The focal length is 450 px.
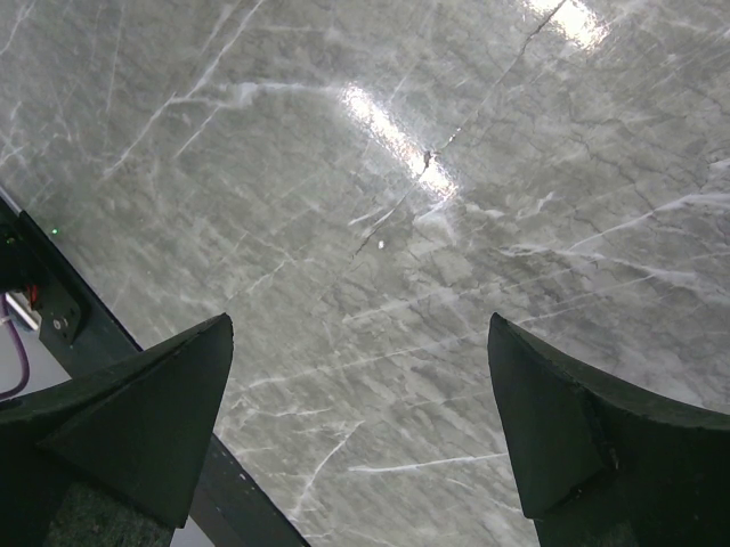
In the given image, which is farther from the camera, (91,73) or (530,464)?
(91,73)

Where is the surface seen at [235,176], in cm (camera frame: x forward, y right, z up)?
(28.8, -8.9, 6.1)

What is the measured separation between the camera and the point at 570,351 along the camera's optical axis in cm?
22.1

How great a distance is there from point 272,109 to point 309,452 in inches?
9.64

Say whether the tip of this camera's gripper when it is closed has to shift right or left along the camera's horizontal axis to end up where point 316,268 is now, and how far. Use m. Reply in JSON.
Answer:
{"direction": "left", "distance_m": 0.030}

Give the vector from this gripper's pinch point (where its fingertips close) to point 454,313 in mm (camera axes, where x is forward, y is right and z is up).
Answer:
(96, 49, -5)

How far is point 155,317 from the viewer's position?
14.93 inches

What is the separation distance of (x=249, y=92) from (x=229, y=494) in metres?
0.345

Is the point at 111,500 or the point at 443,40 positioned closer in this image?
the point at 111,500

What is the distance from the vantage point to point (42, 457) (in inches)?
2.57

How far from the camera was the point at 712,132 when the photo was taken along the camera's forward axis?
0.169 metres

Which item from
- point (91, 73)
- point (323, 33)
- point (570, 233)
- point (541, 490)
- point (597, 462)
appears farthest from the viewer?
point (91, 73)

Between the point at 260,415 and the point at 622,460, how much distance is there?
1.061 ft

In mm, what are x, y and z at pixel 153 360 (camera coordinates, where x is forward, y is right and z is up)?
(103, -51, -21)

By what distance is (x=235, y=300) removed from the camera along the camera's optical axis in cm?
32.4

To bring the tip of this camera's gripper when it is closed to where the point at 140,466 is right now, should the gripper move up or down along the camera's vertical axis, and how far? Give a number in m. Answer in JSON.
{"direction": "down", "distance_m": 0.022}

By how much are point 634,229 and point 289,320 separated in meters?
0.211

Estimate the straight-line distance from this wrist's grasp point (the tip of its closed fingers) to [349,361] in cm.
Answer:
14.8

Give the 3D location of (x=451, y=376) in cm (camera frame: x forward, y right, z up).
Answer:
(25.8, 4.4, -6.1)

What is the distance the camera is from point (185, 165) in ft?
1.006

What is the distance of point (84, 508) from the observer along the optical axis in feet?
0.246

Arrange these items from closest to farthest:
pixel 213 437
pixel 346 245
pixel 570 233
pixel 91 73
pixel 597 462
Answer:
pixel 597 462, pixel 570 233, pixel 346 245, pixel 91 73, pixel 213 437

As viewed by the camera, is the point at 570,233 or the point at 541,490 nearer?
the point at 541,490

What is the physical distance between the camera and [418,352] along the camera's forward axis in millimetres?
264

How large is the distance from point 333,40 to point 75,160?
26.4 centimetres

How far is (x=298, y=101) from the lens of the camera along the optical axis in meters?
0.250

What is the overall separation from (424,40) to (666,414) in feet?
0.627
